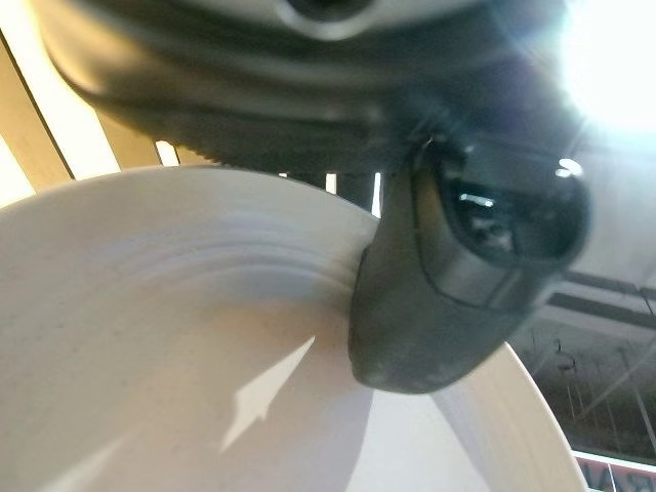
<question>Can you tell how far pixel column 136, row 218 is from the camera, in m?</question>
<answer>0.076</answer>
<question>Tell me how far into the scene pixel column 60, row 351 sits, measured from the camera. In m, please.</question>
<answer>0.076</answer>
<question>From the camera, how far is pixel column 529, row 462, in m?</question>
<answer>0.096</answer>
<question>please estimate depth for pixel column 395, row 235
In m, please.</question>
<answer>0.064</answer>
<question>How far off is pixel column 409, row 375 from whoever took this picture, in m?</question>
<answer>0.075</answer>
<question>Estimate the camera's range to pixel column 545, row 418. In m, please.</question>
<answer>0.096</answer>
<question>how far is pixel column 529, row 462 from pixel column 438, row 23 in real life
In m, please.</question>
<answer>0.116</answer>
